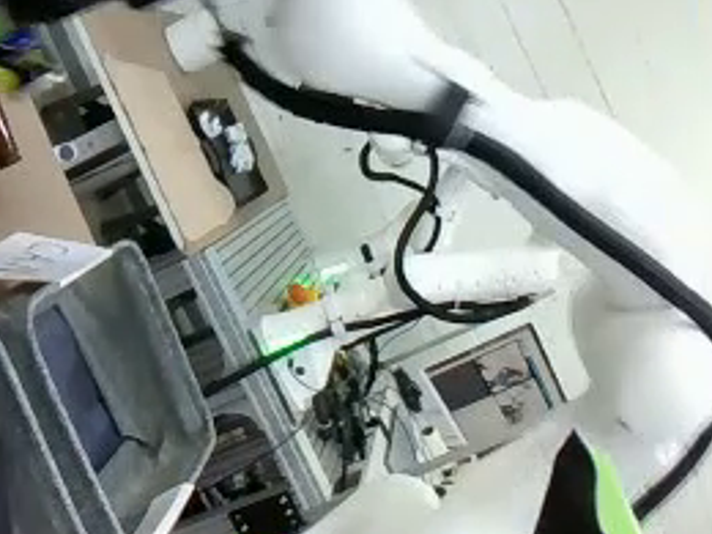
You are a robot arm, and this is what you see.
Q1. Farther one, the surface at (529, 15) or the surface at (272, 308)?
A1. surface at (529, 15)

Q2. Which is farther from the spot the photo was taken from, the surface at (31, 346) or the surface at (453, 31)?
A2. surface at (453, 31)

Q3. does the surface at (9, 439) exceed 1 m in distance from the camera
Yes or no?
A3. No

